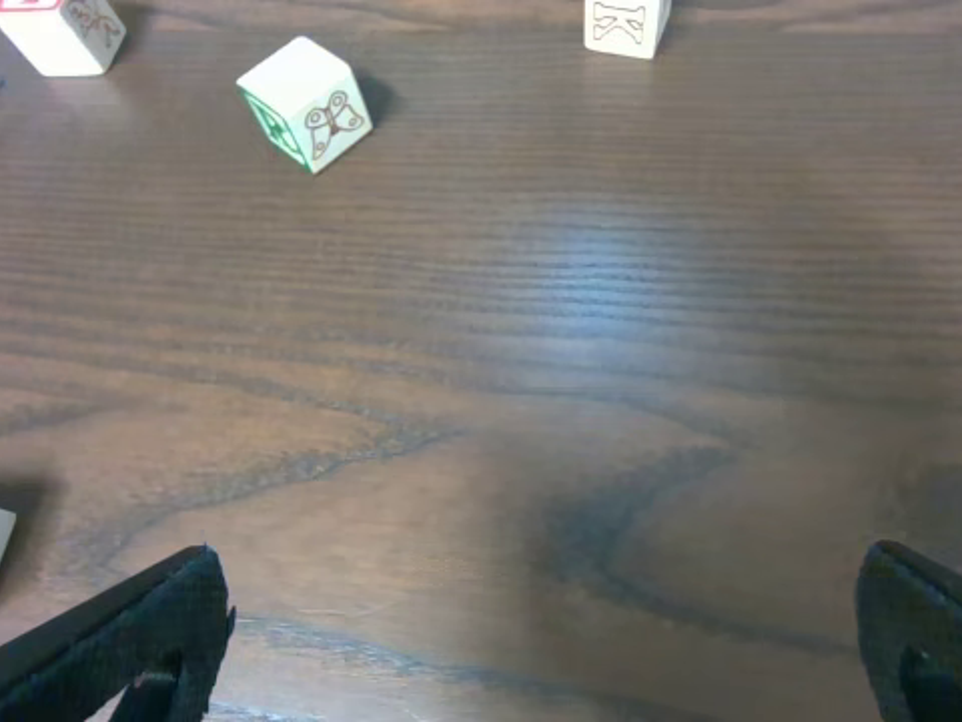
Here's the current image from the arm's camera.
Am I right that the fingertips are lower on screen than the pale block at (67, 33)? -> yes
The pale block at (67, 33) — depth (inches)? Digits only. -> 10
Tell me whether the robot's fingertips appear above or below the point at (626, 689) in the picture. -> above
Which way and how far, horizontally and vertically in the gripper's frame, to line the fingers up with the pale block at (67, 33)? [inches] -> left: 7, up: 3
